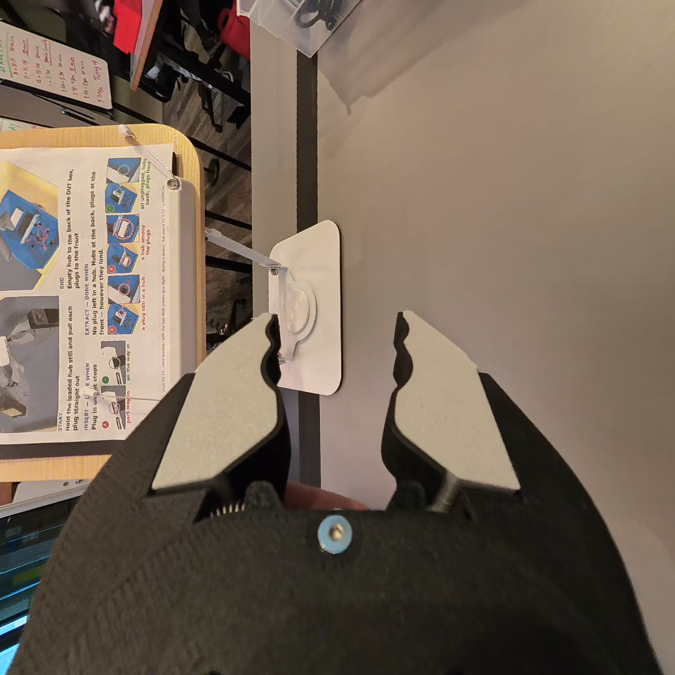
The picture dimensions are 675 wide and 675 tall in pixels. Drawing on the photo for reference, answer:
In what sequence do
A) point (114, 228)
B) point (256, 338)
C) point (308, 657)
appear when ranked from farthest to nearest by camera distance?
point (114, 228)
point (256, 338)
point (308, 657)

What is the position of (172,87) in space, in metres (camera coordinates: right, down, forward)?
(-1.331, -2.013, 2.279)

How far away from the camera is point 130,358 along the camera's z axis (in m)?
0.263

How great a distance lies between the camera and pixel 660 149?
0.540ft

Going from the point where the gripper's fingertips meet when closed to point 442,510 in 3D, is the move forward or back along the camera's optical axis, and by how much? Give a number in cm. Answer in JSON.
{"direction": "back", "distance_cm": 7.8}

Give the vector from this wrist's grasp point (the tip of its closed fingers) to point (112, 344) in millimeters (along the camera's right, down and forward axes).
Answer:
(-211, 17, 122)

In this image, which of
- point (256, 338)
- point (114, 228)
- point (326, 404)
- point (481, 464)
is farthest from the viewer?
point (326, 404)

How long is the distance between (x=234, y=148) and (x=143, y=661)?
302.7 cm

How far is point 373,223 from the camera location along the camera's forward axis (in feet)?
1.038

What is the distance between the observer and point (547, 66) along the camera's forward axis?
0.667 ft

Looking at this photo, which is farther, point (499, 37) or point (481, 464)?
point (499, 37)

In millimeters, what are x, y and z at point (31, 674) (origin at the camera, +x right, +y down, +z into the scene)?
(-42, 46, 39)

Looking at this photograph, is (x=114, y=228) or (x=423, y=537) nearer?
(x=423, y=537)

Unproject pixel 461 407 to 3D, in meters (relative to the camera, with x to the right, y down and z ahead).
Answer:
(0.034, 0.019, 0.078)

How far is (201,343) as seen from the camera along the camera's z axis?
270mm

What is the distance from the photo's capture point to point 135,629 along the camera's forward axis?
39 mm

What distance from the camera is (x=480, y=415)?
0.075 m

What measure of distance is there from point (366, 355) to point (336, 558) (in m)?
0.280

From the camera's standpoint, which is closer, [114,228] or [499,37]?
[499,37]

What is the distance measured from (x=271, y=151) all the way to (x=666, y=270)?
1.669 ft

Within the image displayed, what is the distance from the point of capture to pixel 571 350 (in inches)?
7.59

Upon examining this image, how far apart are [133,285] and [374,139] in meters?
0.294

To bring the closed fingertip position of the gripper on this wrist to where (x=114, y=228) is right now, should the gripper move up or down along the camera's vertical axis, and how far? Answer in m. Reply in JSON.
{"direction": "up", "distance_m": 0.092}

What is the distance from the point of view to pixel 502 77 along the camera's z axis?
0.225 meters

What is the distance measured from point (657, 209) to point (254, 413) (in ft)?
0.808

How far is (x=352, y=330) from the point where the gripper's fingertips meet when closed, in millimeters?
197

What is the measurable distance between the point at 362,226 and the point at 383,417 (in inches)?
8.52
